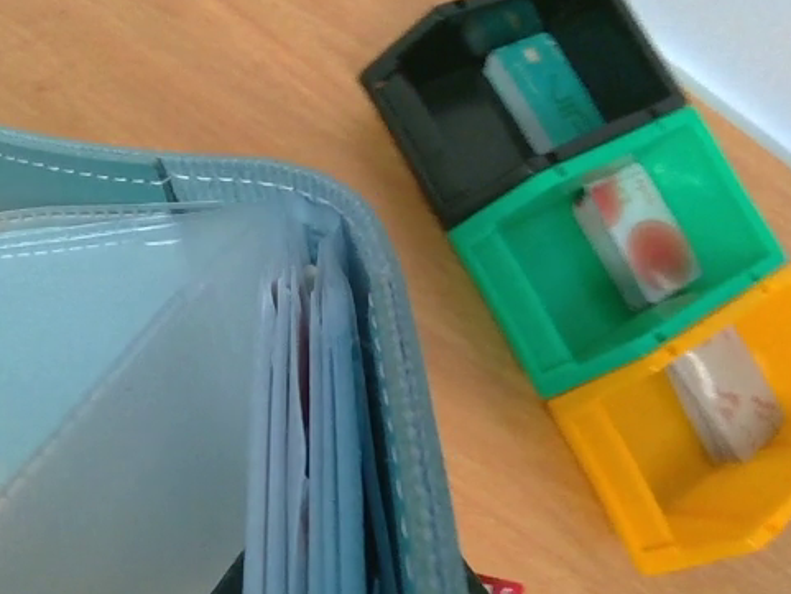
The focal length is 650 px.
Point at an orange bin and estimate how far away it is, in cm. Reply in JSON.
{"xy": [683, 509], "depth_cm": 41.6}
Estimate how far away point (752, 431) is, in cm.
44.3
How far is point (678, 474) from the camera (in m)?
0.439
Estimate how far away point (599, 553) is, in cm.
41.1
